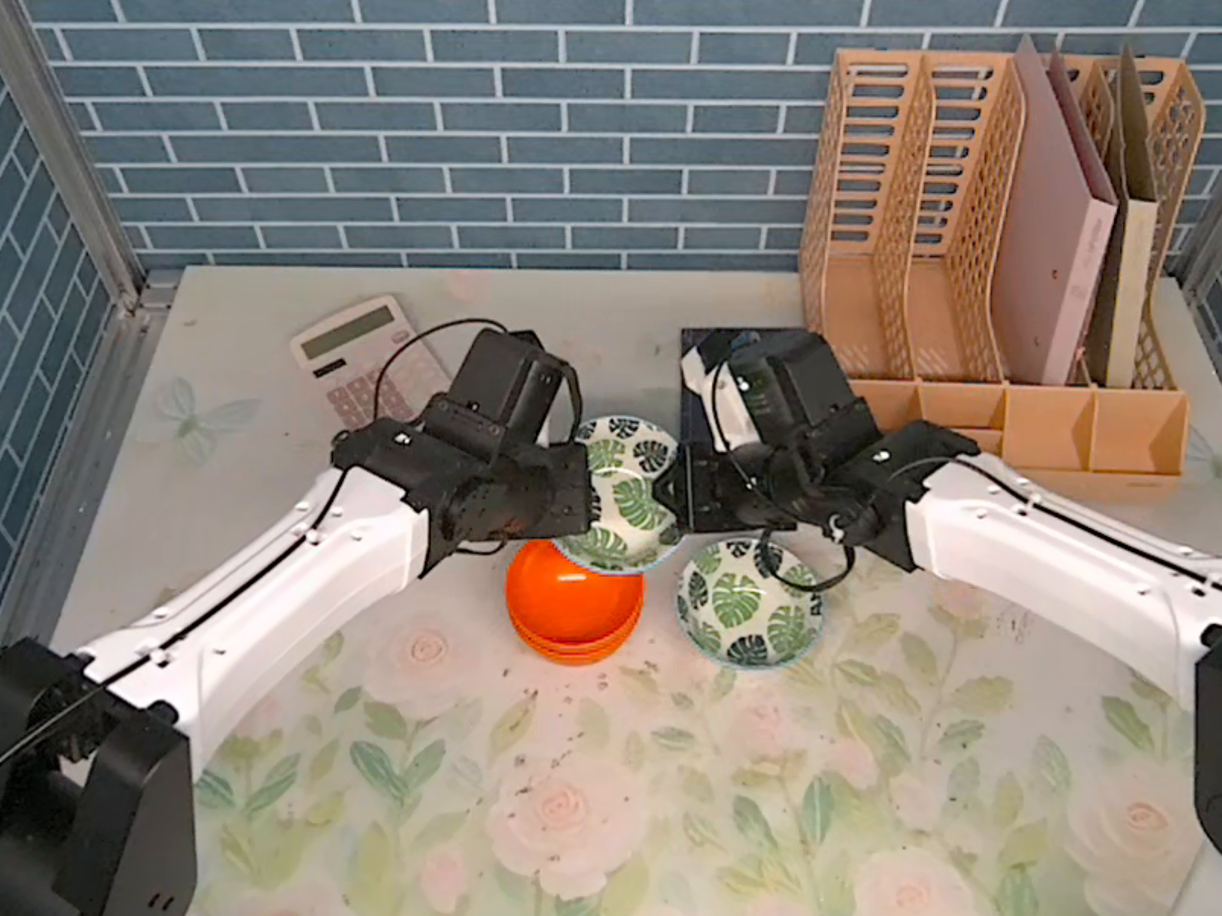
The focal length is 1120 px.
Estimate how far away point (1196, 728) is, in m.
0.497
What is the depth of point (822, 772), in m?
0.891
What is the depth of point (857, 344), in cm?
117.7
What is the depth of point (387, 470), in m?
0.610
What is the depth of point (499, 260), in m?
1.261
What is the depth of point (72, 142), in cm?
110.6
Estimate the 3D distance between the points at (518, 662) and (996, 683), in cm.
40.1
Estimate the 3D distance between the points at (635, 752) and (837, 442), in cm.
35.5
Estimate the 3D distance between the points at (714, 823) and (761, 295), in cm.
57.5
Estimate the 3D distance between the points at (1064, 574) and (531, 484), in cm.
33.2
